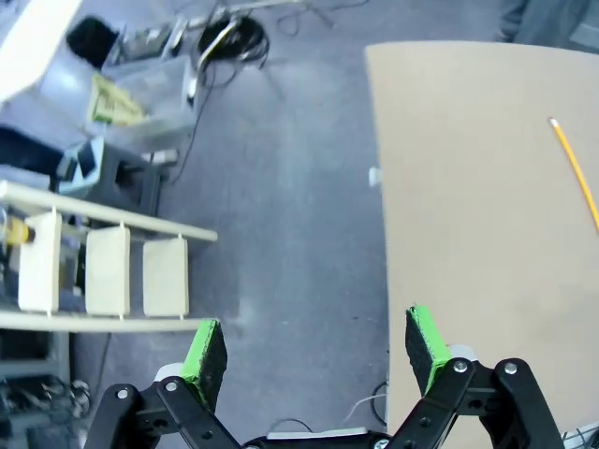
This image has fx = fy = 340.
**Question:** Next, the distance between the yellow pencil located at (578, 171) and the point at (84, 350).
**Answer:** approximately 205.6 cm

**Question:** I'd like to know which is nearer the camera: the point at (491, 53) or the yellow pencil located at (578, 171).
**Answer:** the yellow pencil located at (578, 171)

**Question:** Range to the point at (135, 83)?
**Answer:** approximately 166.3 cm

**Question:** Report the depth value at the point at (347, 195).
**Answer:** approximately 132.3 cm

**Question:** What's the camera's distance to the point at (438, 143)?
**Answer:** approximately 42.1 cm

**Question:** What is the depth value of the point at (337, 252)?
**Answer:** approximately 128.0 cm

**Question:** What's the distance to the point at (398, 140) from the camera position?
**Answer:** approximately 43.4 cm

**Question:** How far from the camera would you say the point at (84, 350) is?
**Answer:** approximately 149.2 cm

